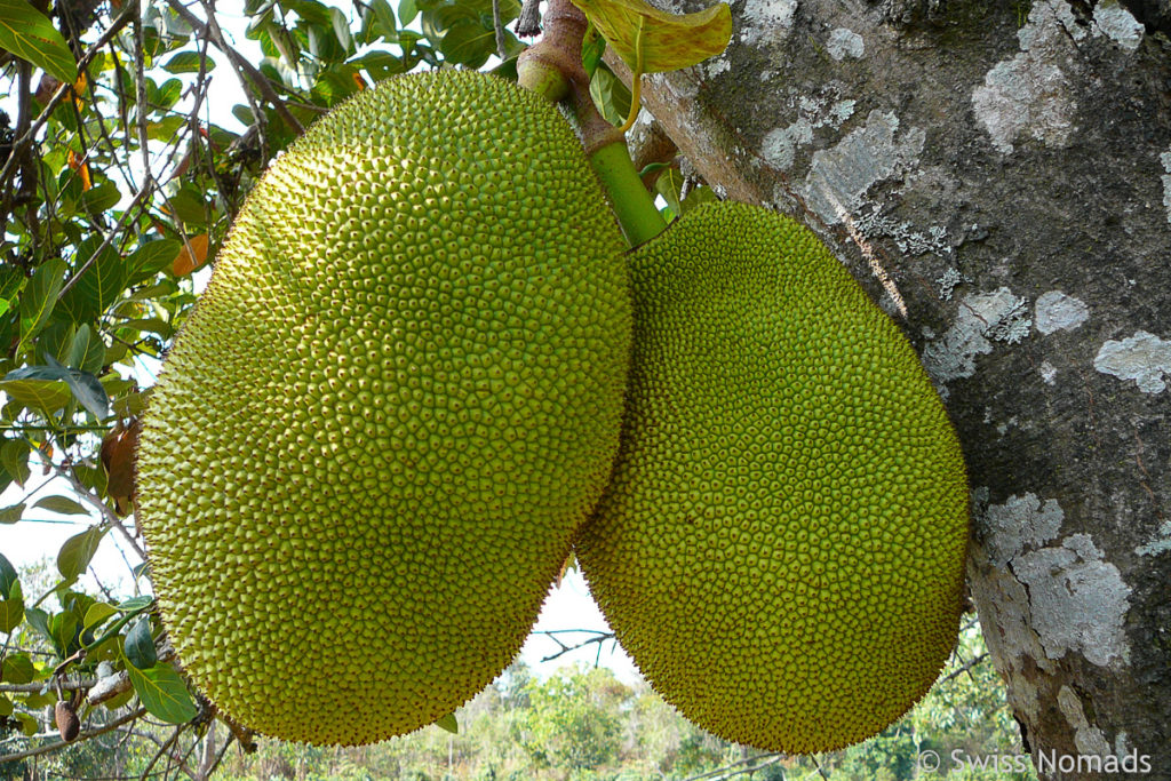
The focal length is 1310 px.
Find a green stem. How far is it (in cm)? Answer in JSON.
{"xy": [627, 192], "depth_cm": 93.7}
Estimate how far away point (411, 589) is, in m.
0.75
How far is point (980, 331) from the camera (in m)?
0.80
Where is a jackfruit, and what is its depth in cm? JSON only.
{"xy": [385, 409], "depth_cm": 74.5}
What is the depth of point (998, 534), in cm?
79.0
